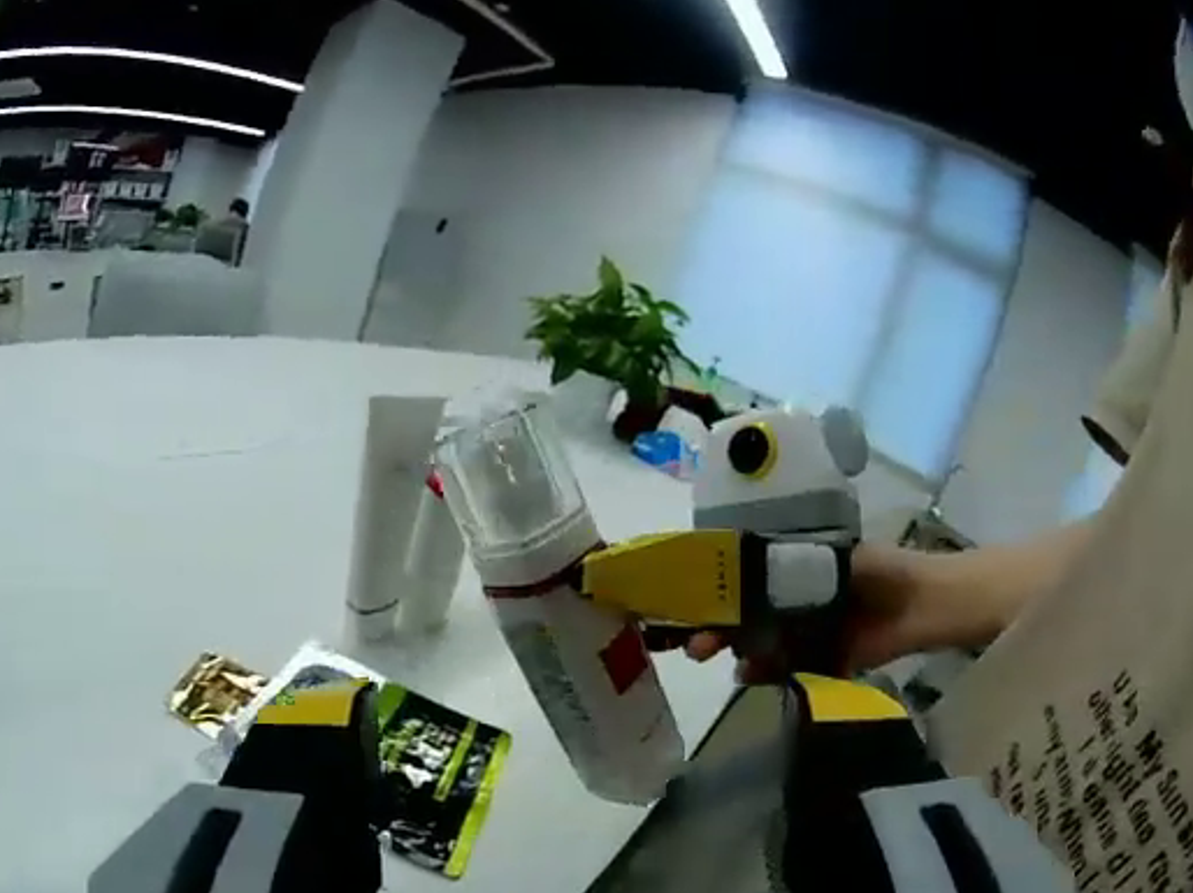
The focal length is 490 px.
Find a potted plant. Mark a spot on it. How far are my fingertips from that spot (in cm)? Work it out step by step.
Where the fingertips would meet: pixel (556, 666), depth: about 12.4 cm
Potted plant: pixel (613, 335), depth: about 103.0 cm
Ahead = object depth - fingertip depth = 103.0 - 12.4 = 90.6 cm
Right of the fingertips: about 10.7 cm
Down from the fingertips: about -35.7 cm
Total distance = sqrt(ahead^2 + right^2 + down^2) = sqrt(90.6^2 + 10.7^2 + (-35.7)^2) = 98.0 cm
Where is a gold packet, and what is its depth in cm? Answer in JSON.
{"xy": [217, 690], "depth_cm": 23.0}
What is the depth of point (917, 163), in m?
1.543
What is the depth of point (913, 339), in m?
1.742
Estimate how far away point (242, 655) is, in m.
0.267
